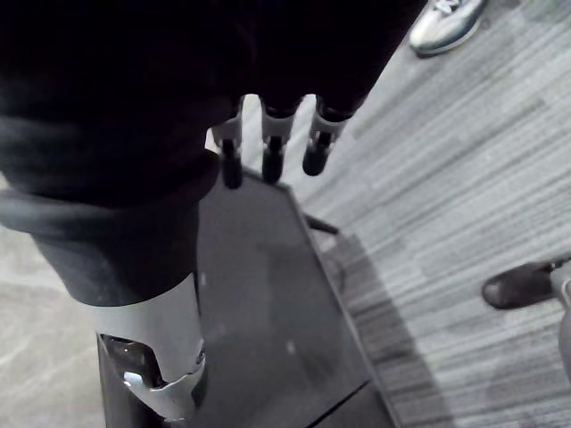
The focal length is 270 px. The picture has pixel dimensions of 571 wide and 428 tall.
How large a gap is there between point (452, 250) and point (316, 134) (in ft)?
1.757

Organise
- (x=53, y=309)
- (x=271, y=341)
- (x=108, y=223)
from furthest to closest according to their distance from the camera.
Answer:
(x=271, y=341) > (x=53, y=309) > (x=108, y=223)

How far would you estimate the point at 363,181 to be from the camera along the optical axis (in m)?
0.706

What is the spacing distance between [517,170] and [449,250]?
0.631 feet

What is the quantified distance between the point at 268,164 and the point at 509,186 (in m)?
0.577

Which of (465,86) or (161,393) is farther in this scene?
(465,86)

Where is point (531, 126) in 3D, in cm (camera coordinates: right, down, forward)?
(47.9, -18.3, 51.0)

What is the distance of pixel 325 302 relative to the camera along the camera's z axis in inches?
18.06

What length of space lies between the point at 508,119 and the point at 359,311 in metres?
0.518

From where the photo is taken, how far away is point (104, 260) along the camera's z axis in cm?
5.4

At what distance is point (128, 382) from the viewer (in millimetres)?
77

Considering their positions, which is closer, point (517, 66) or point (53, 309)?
point (53, 309)

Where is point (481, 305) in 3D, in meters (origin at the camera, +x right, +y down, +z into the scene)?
(0.392, 0.160, 0.523)

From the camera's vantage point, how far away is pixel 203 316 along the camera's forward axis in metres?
0.287

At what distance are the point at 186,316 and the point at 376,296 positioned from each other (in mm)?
655

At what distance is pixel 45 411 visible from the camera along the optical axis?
0.174 meters

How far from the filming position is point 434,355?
1.839ft

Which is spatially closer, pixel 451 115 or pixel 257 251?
pixel 257 251

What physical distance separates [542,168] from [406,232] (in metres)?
0.261

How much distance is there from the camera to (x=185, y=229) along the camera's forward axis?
0.064 m

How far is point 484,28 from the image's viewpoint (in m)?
0.578

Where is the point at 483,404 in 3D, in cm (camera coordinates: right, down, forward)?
(38.3, 34.0, 50.1)

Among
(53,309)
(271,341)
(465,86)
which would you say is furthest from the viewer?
(465,86)
